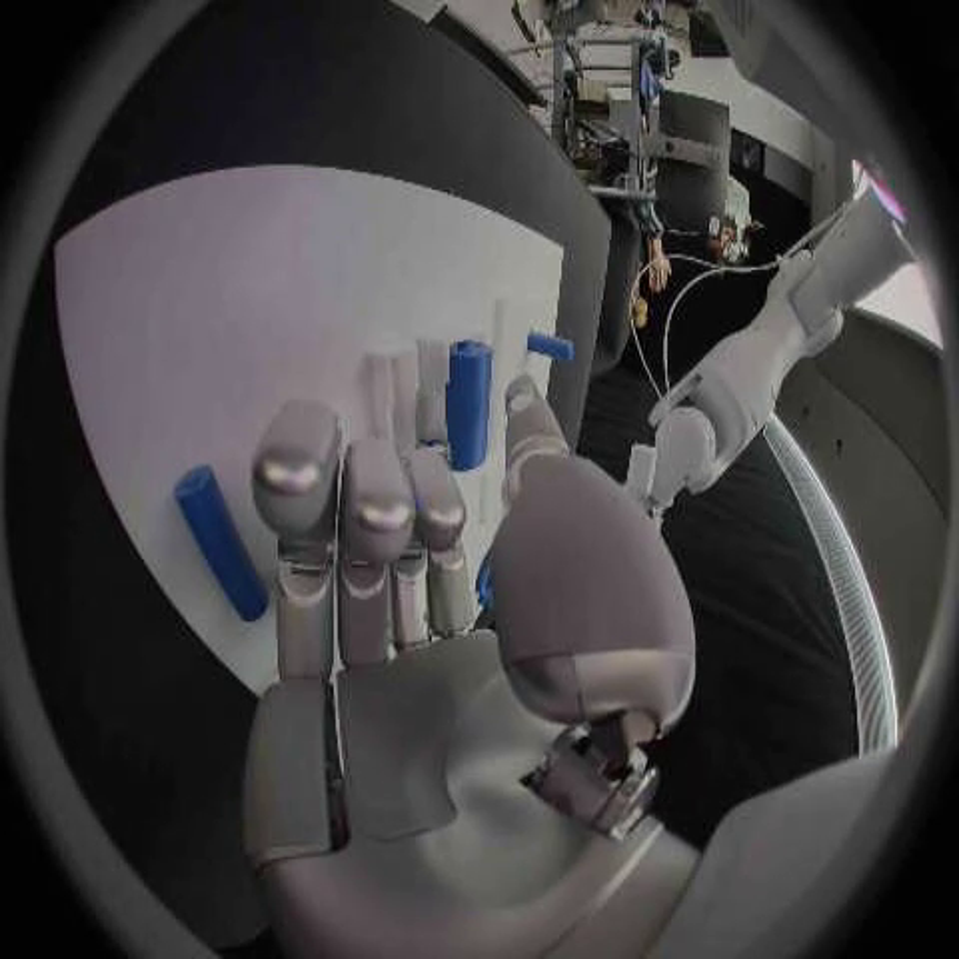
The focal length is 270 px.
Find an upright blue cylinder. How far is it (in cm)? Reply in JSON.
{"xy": [470, 404], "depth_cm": 14.1}
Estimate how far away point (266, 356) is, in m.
0.074
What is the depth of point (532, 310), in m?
0.226
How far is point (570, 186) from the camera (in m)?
0.234
